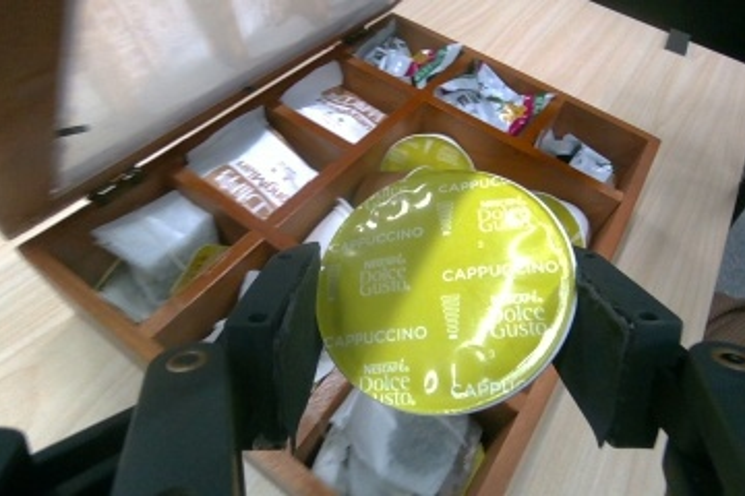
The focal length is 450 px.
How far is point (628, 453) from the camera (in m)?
0.204
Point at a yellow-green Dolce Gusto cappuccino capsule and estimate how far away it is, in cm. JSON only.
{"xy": [445, 311], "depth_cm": 7.9}
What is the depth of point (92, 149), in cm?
16.0
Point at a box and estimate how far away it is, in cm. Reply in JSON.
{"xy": [145, 162], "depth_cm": 19.9}
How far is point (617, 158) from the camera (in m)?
0.276
